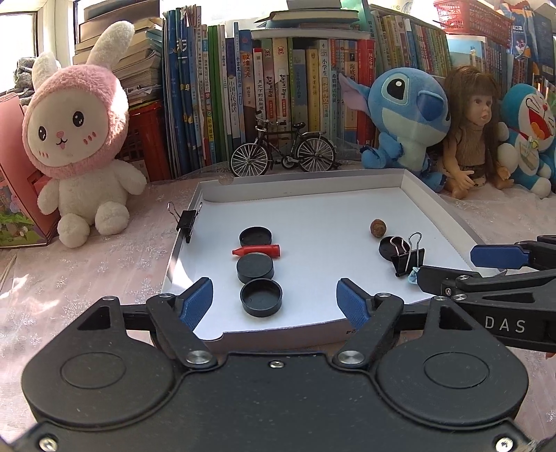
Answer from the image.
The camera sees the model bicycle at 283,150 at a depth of 17.0 inches.
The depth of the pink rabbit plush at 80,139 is 9.2 inches.
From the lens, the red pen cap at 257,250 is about 9.7 inches away.
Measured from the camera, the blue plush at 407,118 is 12.4 inches away.
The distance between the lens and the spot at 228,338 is 5.9 inches.
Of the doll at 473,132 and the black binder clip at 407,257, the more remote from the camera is the doll.
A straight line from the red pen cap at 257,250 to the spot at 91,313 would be 7.1 inches long.
